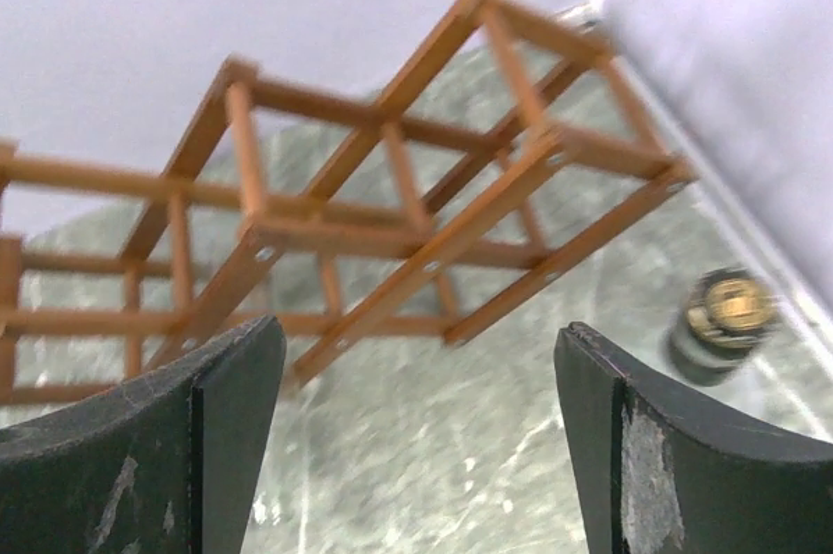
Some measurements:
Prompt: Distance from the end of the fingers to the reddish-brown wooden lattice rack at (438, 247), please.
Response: Approximately 20.3 cm.

